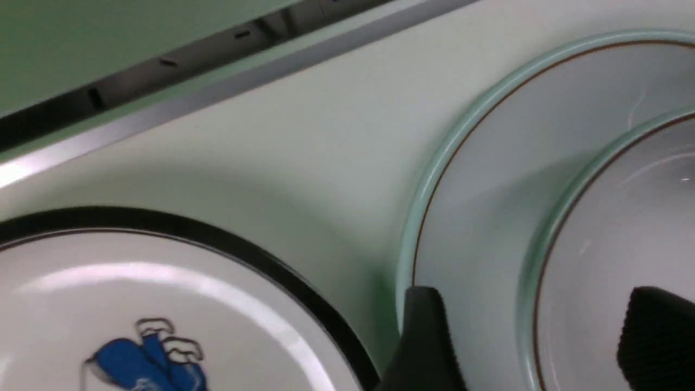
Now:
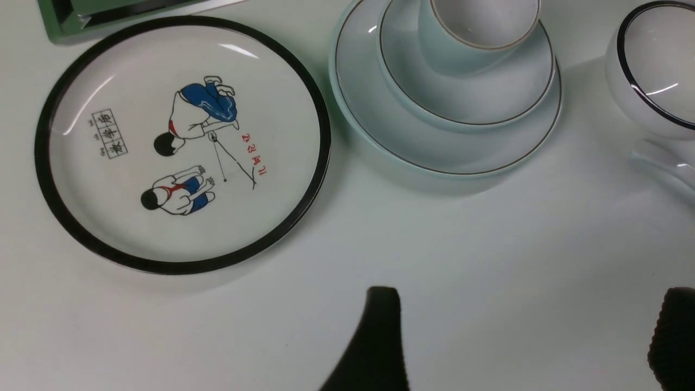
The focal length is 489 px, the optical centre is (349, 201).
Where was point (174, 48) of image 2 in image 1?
[20, 281]
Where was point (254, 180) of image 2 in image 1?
out of view
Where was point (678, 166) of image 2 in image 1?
out of view
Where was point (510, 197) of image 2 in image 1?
out of view
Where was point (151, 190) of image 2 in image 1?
out of view
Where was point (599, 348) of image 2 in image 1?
out of view
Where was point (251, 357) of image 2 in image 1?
out of view
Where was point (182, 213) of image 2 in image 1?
out of view
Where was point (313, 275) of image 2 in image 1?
out of view
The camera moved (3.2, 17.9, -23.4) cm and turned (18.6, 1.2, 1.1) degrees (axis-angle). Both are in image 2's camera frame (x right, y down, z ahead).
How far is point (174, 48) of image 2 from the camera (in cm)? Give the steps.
Same point in image 1: (20, 281)
Lens distortion: small
Corrected for the turn = (20, 281) rotated by (-18.6, -1.2, -1.1) degrees = (-33, 470)
Parallax in y = 470 - 48 = 422 px
Pixels from centre = 470 - 201 = 269 px
Depth = (focal length * move down - pixels from centre * move ahead) / parallax = (489 * 17.9 - 269 * (-23.4)) / 422 = (8753.1 - (-6294.6)) / 422 = 15047.7 / 422 = 35.7 cm
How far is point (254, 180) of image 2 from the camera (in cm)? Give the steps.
Same point in image 1: out of view, so can't triangulate
Depth by eye ~ 33.8 cm
